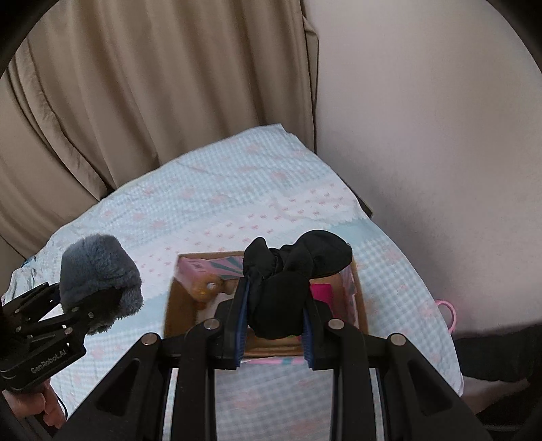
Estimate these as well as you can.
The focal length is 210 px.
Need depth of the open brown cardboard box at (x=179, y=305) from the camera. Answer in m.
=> I'd estimate 0.35 m.
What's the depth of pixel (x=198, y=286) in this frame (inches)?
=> Estimated at 15 in.
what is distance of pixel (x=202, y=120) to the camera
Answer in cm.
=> 77 cm, roughly.
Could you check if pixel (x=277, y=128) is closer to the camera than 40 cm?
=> No
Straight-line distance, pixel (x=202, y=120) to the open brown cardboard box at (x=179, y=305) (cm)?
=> Looks like 75 cm.
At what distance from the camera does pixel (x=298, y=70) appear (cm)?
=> That's 69 cm.
